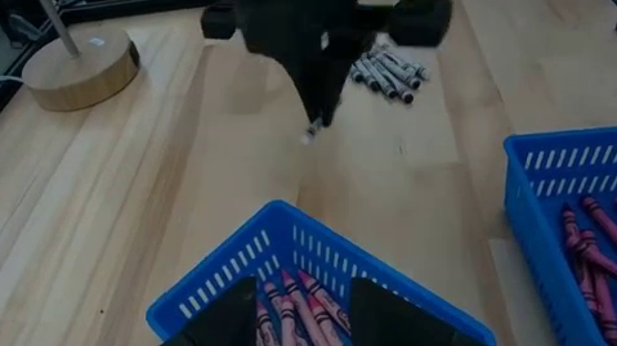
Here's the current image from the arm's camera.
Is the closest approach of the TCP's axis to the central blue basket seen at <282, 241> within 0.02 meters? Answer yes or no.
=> No.
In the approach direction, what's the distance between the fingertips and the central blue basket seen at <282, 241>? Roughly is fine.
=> ~17 centimeters.
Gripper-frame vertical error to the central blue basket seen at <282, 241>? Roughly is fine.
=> Down: 5 centimeters.
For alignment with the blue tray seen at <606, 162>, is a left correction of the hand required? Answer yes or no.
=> No.
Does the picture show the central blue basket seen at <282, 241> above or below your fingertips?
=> Above.
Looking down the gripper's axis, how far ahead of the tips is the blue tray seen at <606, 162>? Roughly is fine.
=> ~18 centimeters.
